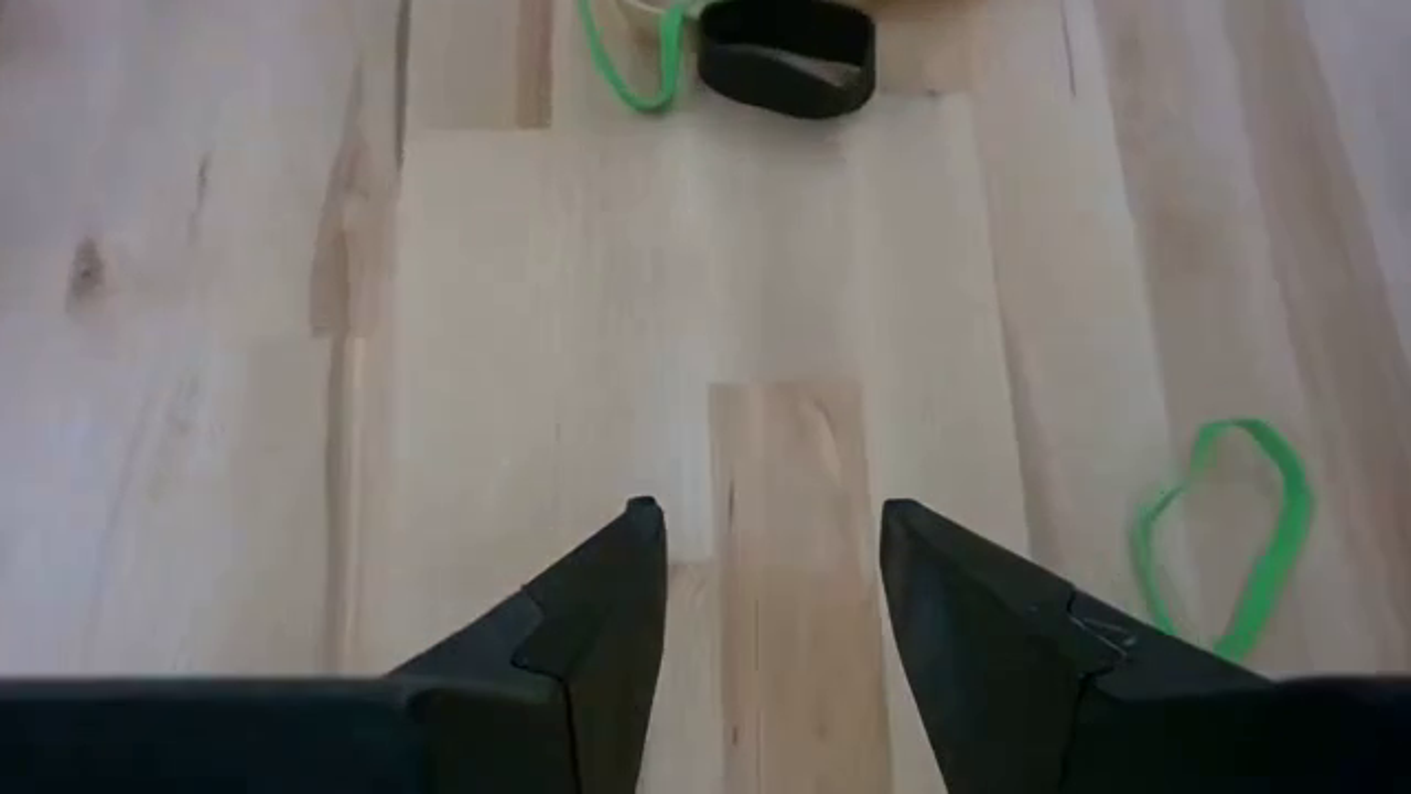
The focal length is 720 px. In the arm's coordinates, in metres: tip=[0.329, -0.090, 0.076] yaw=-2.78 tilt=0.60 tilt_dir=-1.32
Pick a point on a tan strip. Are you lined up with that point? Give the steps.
Tan strip: at (801, 631)
Going straight down, the gripper lands at: (729, 553)
Offset right in the picture ≈ 0.019 m
Offset up in the picture ≈ -0.020 m
Picture right, in the arm's axes = (cos(yaw), sin(yaw)) = (cos(-2.78), sin(-2.78)) = (-0.935, -0.354)
Picture up, in the arm's axes = (-sin(yaw), cos(yaw)) = (0.354, -0.935)
Move = offset right * picture right + offset up * picture up = 0.019 * (-0.935, -0.354) + (-0.020) * (0.354, -0.935) = (-0.025, 0.012) m
Target = tip + move = (0.329, -0.090) + (-0.025, 0.012) = (0.304, -0.078) m
Length of the move = sqrt((-0.025)^2 + 0.012^2) = 0.028 m
Lined up (within 0.02 m)? 0.028 >= 0.02, so no
